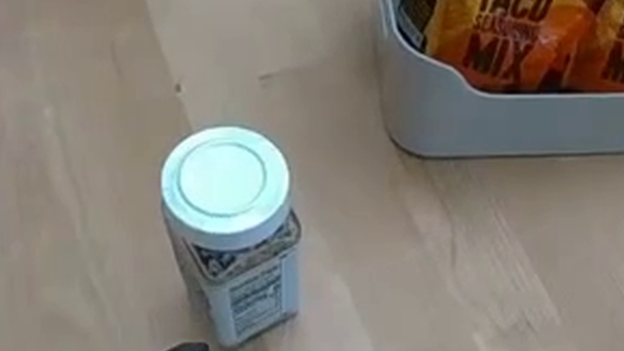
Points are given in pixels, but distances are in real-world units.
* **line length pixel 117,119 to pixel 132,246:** 80 millimeters
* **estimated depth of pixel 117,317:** 327 millimeters
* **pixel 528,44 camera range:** 348 millimeters
